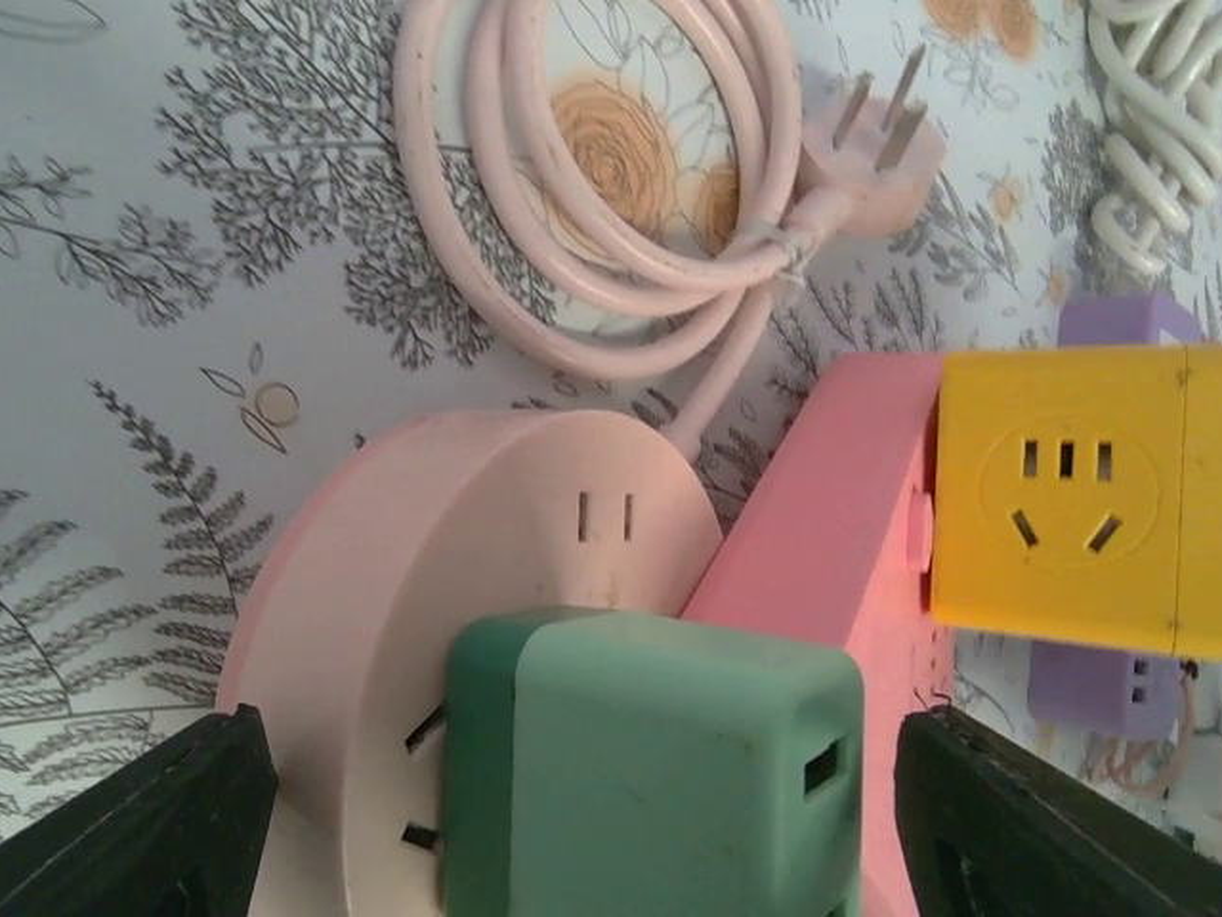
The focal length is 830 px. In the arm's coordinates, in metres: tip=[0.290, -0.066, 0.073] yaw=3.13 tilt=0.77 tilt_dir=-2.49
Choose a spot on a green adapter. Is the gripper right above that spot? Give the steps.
Green adapter: pixel (653, 753)
Where the gripper would land: (580, 755)
Error right in the picture ≈ 0.001 m
Error up in the picture ≈ 0.003 m
Picture right, in the arm's axes = (cos(yaw), sin(yaw)) = (cos(3.13), sin(3.13)) = (-1.000, 0.012)
Picture up, in the arm's axes = (-sin(yaw), cos(yaw)) = (-0.012, -1.000)
Move = error right × picture right + error up × picture up = 0.001 × (-1.000, 0.012) + 0.003 × (-0.012, -1.000) = (-0.001, -0.003) m
New position = tip + move = (0.290, -0.066) + (-0.001, -0.003) = (0.289, -0.069) m
Length of the move = √((-0.001)² + (-0.003)²) = 0.003 m
Lined up (within 0.02 m)? 0.003 < 0.02, so yes
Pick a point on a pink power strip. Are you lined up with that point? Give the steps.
Pink power strip: pixel (816, 574)
Where the gripper would land: (580, 755)
Error right in the picture ≈ 0.065 m
Error up in the picture ≈ 0.014 m
Picture right, in the arm's axes = (cos(yaw), sin(yaw)) = (cos(3.13), sin(3.13)) = (-1.000, 0.012)
Picture up, in the arm's axes = (-sin(yaw), cos(yaw)) = (-0.012, -1.000)
Move = error right × picture right + error up × picture up = 0.065 × (-1.000, 0.012) + 0.014 × (-0.012, -1.000) = (-0.065, -0.013) m
New position = tip + move = (0.290, -0.066) + (-0.065, -0.013) = (0.225, -0.079) m
Length of the move = √((-0.065)² + (-0.013)²) = 0.066 m
Lined up (within 0.02 m)? 0.066 ≥ 0.02, so no
